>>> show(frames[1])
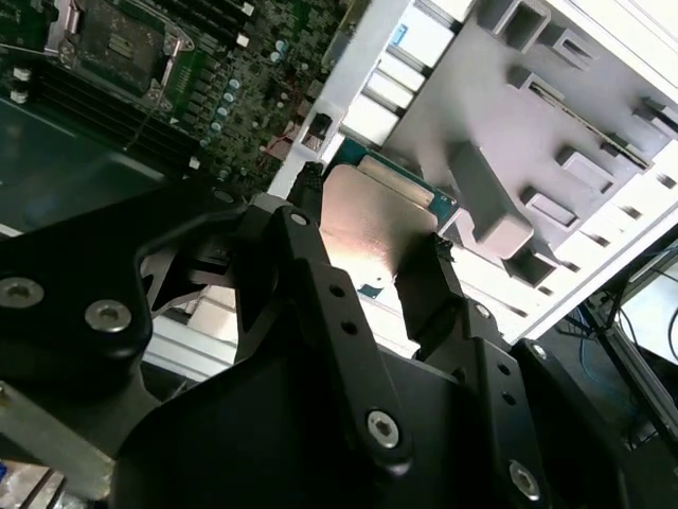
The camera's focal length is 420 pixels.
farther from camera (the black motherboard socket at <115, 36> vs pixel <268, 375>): The black motherboard socket at <115, 36>.
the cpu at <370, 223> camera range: 15 cm.
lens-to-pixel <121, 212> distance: 8 cm.
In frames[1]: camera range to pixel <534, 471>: 7 cm.
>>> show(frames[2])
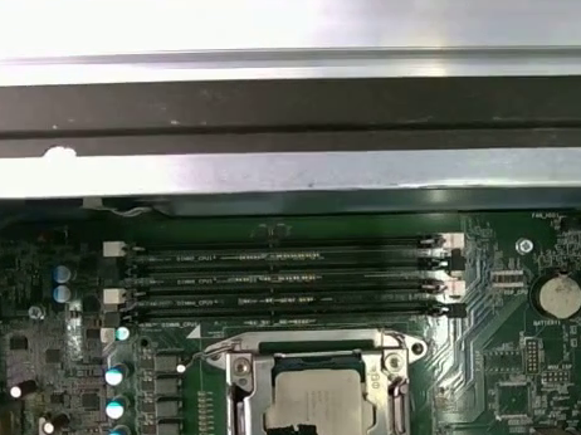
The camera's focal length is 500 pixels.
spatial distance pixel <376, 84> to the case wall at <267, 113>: 2 cm.
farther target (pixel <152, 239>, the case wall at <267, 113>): Pixel <152, 239>.
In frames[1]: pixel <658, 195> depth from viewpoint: 41 cm.
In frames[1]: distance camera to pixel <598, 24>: 33 cm.
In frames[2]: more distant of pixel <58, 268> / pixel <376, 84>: Pixel <58, 268>.
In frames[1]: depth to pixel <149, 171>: 39 cm.
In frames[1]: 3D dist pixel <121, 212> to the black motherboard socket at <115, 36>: 32 cm.
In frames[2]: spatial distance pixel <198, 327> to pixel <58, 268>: 7 cm.
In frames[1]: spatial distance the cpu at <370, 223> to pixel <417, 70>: 26 cm.
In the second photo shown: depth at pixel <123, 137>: 8 cm.
